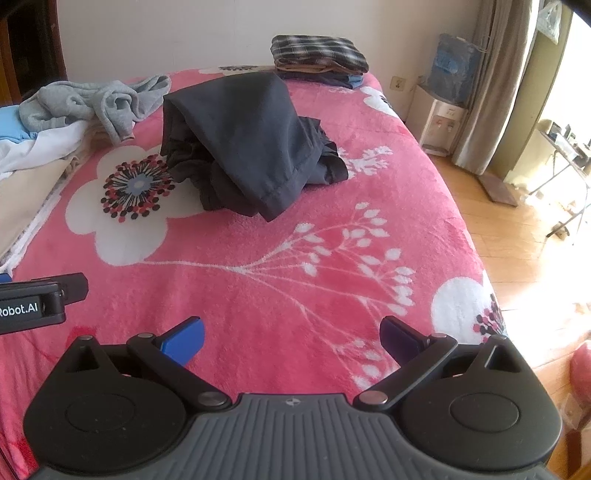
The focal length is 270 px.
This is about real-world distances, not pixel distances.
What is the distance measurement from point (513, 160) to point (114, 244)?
1.87 m

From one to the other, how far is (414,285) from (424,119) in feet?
4.58

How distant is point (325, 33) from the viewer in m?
1.09

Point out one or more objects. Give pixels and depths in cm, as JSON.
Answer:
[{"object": "grey sweatshirt", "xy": [91, 102], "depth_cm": 30.7}, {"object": "pink flowered blanket", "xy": [296, 280], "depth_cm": 25.8}, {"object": "curtain", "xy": [491, 81], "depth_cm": 90.3}, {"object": "crumpled dark garment", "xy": [251, 148], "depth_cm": 24.3}]

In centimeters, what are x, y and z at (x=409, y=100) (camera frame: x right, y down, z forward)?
(70.3, -92.7, 137.3)

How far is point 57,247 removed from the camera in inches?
10.04

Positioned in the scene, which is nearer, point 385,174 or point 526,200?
point 385,174

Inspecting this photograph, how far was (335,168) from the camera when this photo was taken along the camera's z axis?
0.33 metres

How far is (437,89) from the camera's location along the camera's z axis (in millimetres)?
1130

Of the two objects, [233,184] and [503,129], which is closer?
[233,184]

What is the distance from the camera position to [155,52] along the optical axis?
3.609ft

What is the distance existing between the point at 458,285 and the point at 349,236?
0.13 metres

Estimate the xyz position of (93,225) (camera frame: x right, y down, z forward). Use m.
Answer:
(-0.251, -0.037, 0.281)

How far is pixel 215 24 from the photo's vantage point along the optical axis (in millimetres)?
1024

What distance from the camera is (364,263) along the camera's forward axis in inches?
10.77

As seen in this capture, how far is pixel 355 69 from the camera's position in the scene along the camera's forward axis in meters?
0.54

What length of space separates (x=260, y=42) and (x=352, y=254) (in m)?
1.43

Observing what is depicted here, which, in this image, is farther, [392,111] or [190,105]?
[392,111]
